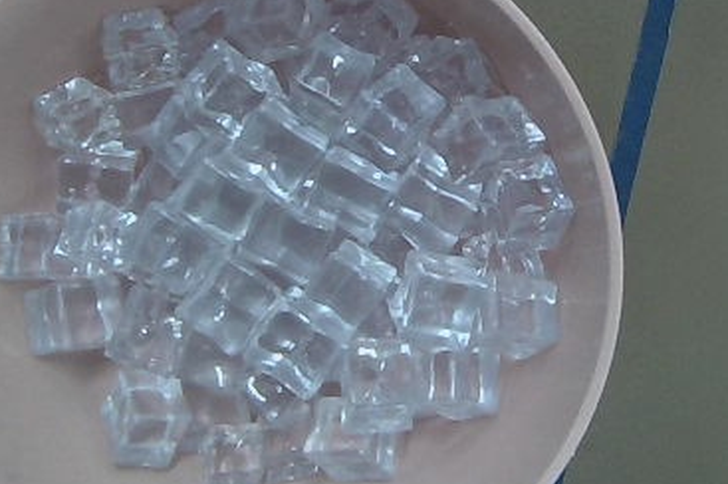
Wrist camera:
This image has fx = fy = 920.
How wide is the ice at pixel 147,415 where the fingers would close on it?
~2.7 cm.
